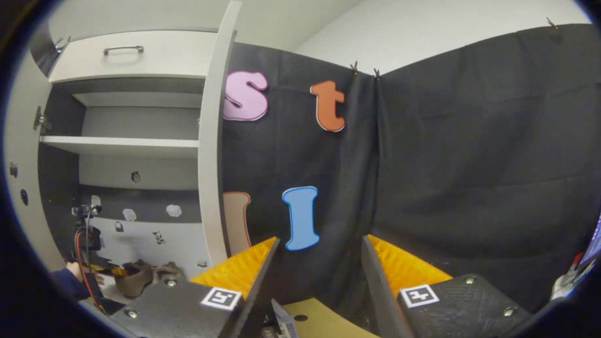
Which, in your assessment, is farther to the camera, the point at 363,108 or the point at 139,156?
the point at 363,108

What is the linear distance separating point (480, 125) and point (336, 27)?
1.982 meters

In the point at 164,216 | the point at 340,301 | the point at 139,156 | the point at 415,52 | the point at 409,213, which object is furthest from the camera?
the point at 415,52

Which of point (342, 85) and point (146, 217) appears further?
point (342, 85)

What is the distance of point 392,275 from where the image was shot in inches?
3.66

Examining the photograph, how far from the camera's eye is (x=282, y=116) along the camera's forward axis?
0.763m

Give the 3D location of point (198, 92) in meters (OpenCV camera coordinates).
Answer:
(-0.237, -0.190, 0.417)

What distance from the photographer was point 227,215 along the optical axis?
25.82 inches

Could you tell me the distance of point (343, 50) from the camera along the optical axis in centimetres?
158.9

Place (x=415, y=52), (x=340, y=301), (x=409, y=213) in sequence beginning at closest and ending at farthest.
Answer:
1. (x=409, y=213)
2. (x=340, y=301)
3. (x=415, y=52)

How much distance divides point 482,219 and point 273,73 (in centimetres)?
98.0

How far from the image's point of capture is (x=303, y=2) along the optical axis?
4.961 feet

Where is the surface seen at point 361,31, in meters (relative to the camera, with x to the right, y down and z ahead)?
(0.507, -1.347, 1.418)

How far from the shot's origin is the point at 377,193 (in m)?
0.866

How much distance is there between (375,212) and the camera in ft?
2.823

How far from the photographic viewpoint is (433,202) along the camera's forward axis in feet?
2.119

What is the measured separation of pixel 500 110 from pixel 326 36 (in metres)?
2.064

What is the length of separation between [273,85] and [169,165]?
50.2cm

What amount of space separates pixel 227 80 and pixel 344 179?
0.622 metres

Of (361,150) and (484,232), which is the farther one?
(361,150)

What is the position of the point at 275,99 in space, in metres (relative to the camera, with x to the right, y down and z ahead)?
(-0.100, -0.294, 0.757)

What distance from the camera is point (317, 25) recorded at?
1922 mm

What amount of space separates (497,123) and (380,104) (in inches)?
22.65
